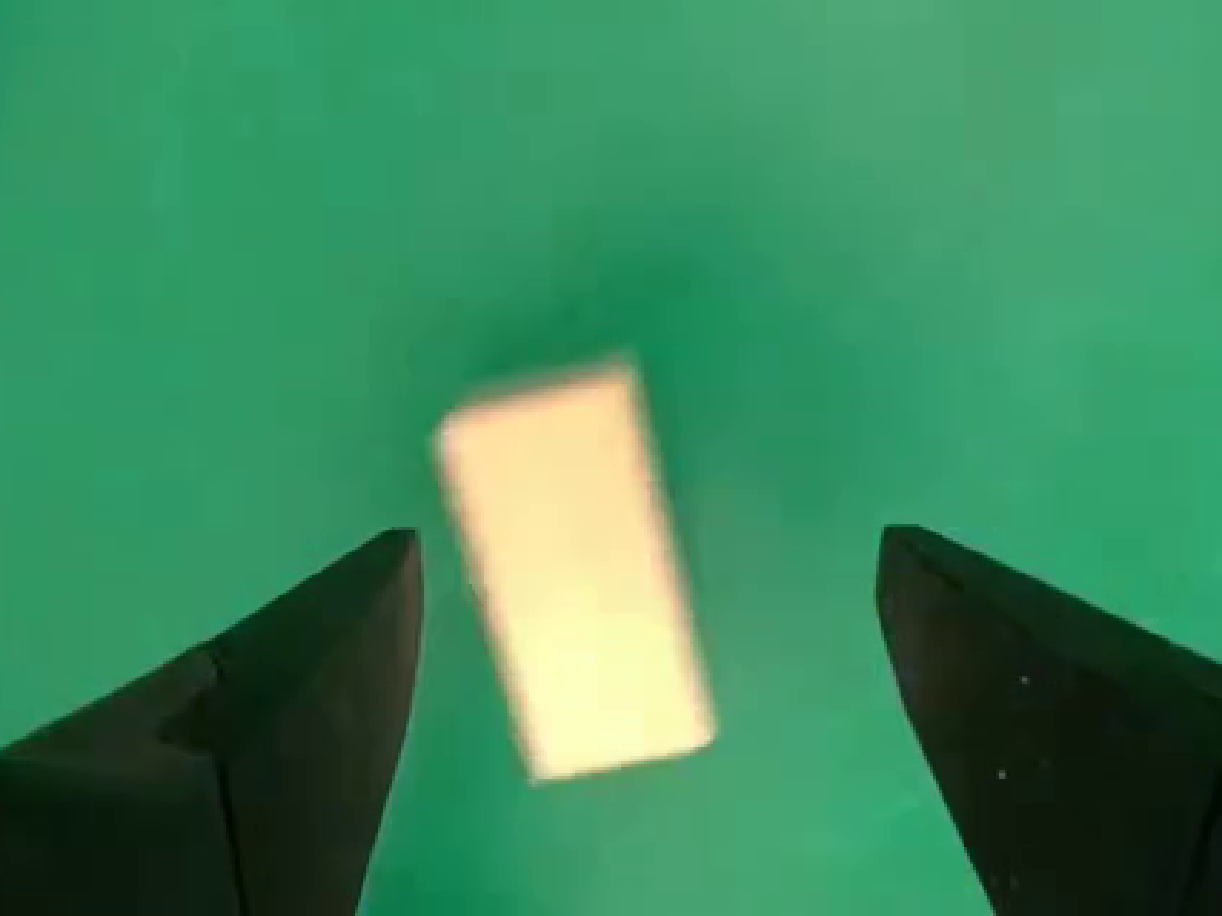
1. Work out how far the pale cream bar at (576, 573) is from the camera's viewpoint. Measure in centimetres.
14.3 centimetres
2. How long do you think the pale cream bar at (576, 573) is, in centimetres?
6.3 centimetres
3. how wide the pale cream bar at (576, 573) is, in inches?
1.2 inches
